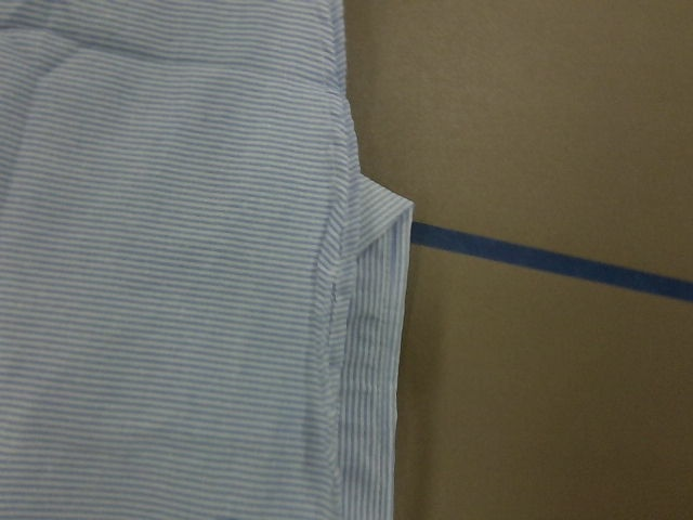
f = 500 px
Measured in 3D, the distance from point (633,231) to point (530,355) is 8 centimetres.
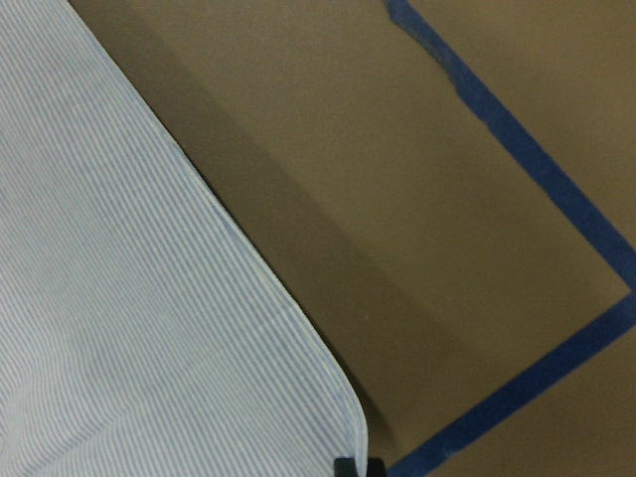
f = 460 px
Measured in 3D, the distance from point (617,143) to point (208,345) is 17 centimetres.
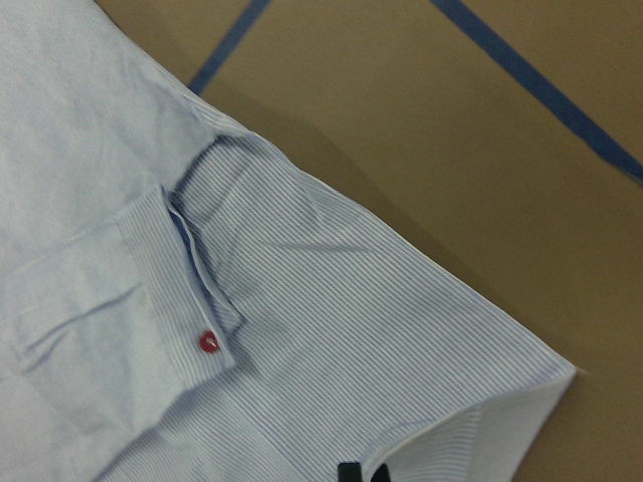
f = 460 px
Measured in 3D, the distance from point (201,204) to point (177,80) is 8 centimetres.
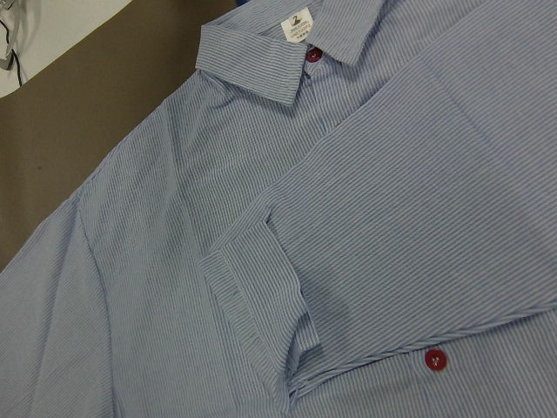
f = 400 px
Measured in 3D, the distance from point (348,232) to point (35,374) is 34 centimetres.
